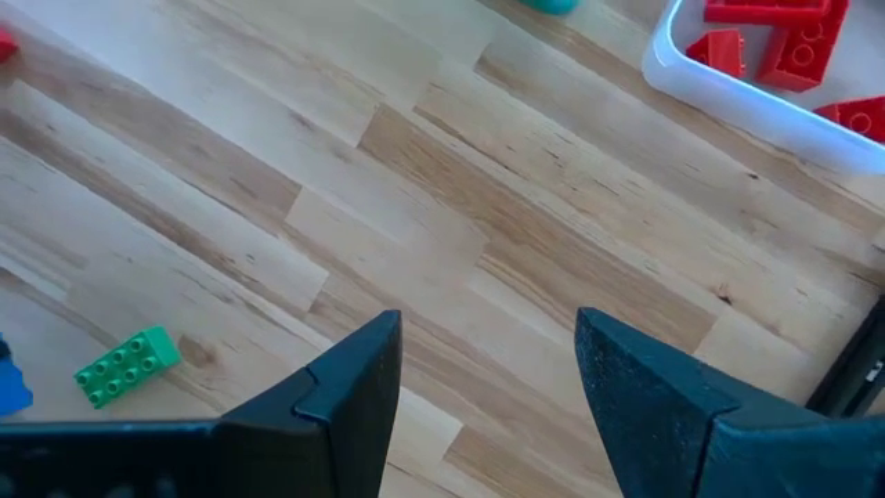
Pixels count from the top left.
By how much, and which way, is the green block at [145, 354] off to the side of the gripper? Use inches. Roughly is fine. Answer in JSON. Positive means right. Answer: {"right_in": -9}
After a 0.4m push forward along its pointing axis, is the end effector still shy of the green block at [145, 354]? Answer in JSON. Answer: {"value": false}
